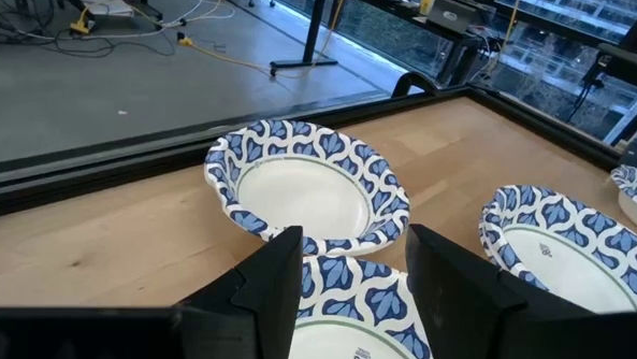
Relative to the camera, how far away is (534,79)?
287.0 centimetres

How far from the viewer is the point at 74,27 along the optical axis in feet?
8.156

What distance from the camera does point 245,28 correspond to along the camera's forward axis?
3428mm

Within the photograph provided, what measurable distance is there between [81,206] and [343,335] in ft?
0.753

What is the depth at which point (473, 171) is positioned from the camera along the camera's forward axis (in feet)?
1.602

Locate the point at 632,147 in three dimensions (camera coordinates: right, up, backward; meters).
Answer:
(0.607, 0.061, -0.657)

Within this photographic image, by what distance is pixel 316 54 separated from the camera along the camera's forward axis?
10.858ft

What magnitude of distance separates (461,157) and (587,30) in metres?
3.008

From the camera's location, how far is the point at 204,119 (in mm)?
2026

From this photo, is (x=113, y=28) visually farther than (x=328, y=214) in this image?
Yes

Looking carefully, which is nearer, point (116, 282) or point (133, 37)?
point (116, 282)

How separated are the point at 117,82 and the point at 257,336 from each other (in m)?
2.485

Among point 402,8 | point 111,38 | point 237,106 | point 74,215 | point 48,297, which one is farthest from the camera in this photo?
point 111,38

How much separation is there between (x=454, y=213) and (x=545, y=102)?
3052mm

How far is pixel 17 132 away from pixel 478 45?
231.6 centimetres

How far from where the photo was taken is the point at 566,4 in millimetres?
2635

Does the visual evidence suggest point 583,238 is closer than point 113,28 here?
Yes

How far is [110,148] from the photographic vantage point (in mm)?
1646

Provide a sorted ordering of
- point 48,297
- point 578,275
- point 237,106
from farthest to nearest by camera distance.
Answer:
1. point 237,106
2. point 578,275
3. point 48,297

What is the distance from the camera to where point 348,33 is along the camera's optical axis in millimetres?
3581

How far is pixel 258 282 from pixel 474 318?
0.139ft

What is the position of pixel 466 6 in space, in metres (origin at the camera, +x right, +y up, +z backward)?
(0.753, 0.875, -1.748)

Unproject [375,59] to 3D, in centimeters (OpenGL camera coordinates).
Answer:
(58.8, 123.1, -357.4)
